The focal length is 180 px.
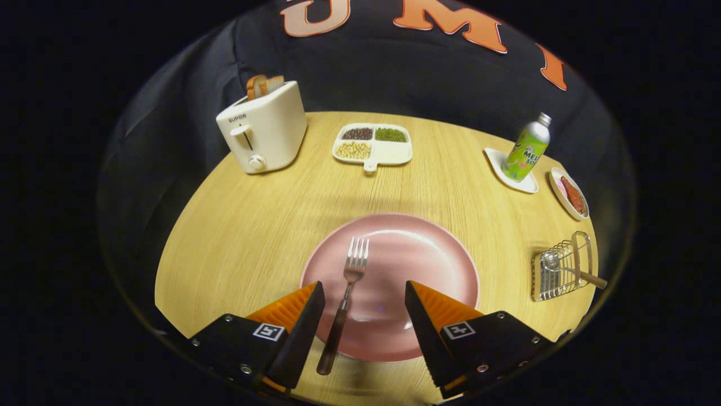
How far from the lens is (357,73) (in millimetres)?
441

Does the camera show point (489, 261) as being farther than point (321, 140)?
No

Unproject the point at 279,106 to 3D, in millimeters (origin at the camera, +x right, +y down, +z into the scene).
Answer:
(-141, -196, 236)

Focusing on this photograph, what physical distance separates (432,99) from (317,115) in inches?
14.93

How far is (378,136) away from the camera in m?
0.379

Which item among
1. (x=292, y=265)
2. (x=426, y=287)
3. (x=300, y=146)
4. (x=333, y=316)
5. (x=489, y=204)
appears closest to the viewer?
(x=426, y=287)

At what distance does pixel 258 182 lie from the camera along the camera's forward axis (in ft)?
1.066

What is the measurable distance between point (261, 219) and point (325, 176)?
145 mm

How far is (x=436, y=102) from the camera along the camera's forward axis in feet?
1.548

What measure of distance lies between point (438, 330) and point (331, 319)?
0.139m

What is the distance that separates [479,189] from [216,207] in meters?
0.524

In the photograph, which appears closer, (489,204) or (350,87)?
(489,204)

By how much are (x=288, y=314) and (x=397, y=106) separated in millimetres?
669

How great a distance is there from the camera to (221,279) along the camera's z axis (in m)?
0.200

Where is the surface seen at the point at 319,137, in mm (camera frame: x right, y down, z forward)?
(-112, -204, 414)

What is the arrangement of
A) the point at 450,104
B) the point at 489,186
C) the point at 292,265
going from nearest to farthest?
the point at 292,265
the point at 489,186
the point at 450,104

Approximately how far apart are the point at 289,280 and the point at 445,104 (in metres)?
0.667

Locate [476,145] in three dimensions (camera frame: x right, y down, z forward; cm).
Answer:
(29.9, -19.7, 40.1)

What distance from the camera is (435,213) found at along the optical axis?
0.890ft

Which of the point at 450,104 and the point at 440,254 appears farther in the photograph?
the point at 450,104

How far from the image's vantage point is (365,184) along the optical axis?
0.310 metres

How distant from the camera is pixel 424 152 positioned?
371 mm

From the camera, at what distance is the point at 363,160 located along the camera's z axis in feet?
1.064
